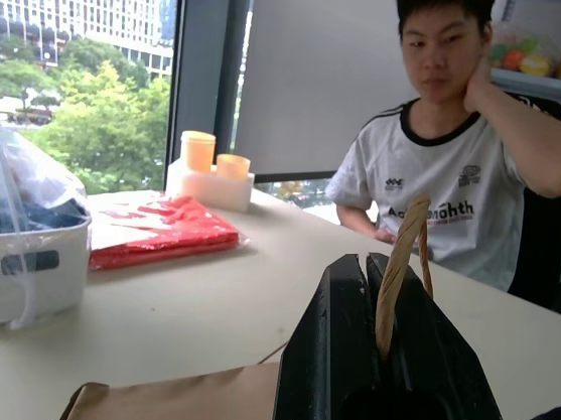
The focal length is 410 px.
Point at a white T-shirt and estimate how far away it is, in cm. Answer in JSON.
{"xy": [464, 168], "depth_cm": 81.2}
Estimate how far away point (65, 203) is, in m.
0.369
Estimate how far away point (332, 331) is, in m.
0.063
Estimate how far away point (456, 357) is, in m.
0.063
